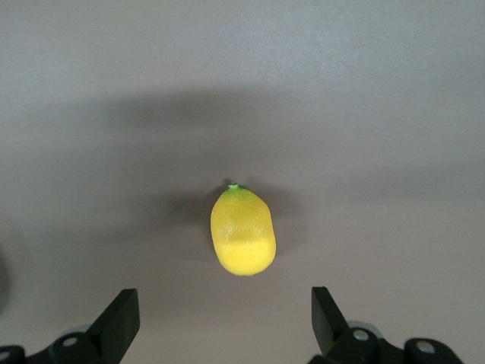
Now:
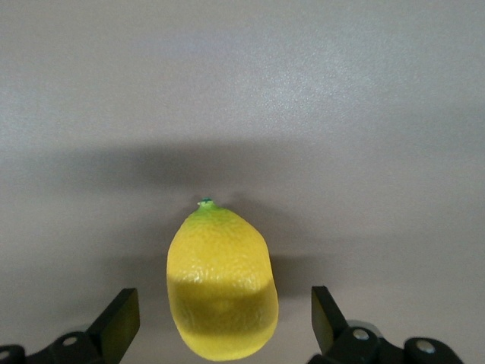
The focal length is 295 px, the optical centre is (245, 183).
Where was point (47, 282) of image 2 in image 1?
[131, 231]
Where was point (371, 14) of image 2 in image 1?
[340, 66]
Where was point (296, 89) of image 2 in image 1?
[290, 114]
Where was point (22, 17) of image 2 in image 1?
[116, 68]
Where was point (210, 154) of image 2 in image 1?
[235, 154]
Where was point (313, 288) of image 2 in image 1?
on the gripper
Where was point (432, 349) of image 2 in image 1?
on the gripper
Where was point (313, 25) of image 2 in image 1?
[303, 73]
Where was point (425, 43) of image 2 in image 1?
[375, 86]
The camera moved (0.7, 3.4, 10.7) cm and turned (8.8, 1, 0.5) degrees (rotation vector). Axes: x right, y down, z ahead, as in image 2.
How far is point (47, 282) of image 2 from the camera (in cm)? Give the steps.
Match in image 1: (131, 231)
Lens distortion: small
Corrected for the turn = (131, 231) rotated by (-8.8, -1, -0.5) degrees = (121, 281)
Disparity in x = 121 - 47 = 74 px
Pixels from centre = 121 - 245 = -124 px
Depth = (focal length × move right - pixels from centre × move ahead) / disparity = (295 × 0.7 - (-124) × 10.7) / 74 = (206.5 - (-1326.8)) / 74 = 1533.3 / 74 = 20.7 cm
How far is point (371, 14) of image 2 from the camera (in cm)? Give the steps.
Match in image 1: (340, 66)
Lens distortion: small
Corrected for the turn = (340, 66) rotated by (-8.8, -1, -0.5) degrees = (329, 116)
Disparity in y = 116 - 14 = 102 px
Pixels from centre = 116 - 183 = -67 px
Depth = (focal length × move down - pixels from centre × move ahead) / disparity = (295 × 3.4 - (-67) × 10.7) / 102 = (1003 - (-716.9)) / 102 = 1719.9 / 102 = 16.9 cm
